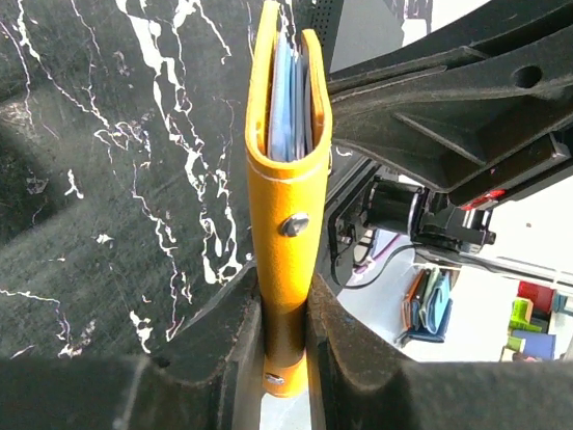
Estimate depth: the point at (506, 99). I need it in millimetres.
Looks like 168 millimetres.

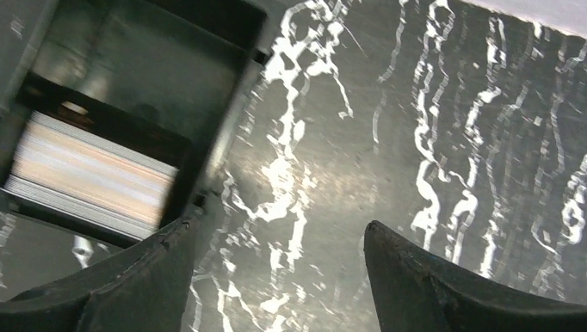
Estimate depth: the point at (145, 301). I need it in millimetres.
Looks like 95 millimetres.

